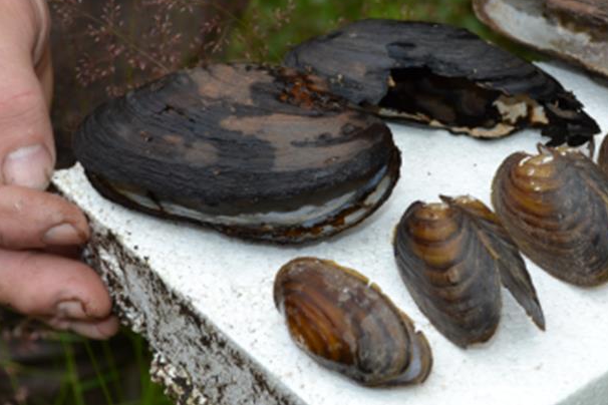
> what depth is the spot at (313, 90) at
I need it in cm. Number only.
56.8
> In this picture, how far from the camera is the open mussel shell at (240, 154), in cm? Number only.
54.0
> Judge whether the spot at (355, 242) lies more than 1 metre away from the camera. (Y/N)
N
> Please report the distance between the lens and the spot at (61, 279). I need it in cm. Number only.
60.4
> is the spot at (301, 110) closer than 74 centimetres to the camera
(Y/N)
Y
